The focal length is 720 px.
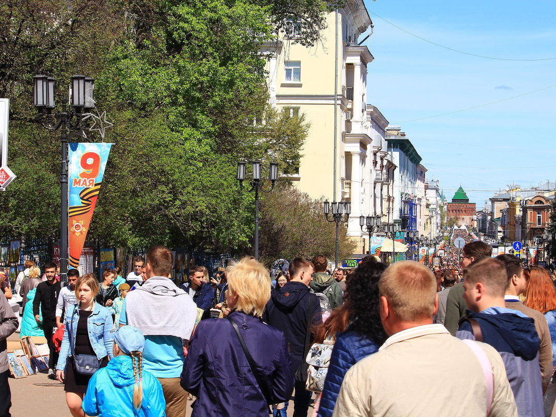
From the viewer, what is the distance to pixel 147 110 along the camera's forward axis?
85.3ft

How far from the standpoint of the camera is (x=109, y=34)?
2353 cm

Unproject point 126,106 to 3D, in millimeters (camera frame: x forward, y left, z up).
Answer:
(25124, 5270, 3541)

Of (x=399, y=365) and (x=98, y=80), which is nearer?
(x=399, y=365)

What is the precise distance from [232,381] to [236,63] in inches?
900

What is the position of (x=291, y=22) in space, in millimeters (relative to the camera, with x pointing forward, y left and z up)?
(30448, -551, 7851)

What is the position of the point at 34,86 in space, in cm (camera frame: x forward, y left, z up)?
(1408, 473, 238)

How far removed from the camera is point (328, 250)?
40277mm

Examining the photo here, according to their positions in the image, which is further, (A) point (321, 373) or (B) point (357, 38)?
(B) point (357, 38)

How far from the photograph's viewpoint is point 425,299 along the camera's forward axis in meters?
3.21

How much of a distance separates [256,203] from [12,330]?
17.3m

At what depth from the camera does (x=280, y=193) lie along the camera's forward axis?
128ft

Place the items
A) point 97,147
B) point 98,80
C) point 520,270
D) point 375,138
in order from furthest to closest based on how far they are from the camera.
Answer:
point 375,138 → point 98,80 → point 97,147 → point 520,270

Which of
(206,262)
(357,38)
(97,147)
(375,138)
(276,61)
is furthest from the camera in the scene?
(375,138)

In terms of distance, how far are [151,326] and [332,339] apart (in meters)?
1.57

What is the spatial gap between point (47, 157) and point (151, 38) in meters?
8.75

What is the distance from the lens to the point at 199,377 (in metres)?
4.80

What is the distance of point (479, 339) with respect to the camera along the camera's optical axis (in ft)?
13.3

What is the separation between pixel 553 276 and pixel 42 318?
42.3ft

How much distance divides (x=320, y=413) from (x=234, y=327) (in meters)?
1.01

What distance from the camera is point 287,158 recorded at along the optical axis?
37403mm

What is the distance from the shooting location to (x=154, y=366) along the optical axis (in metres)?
5.97

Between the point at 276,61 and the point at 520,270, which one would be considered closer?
the point at 520,270
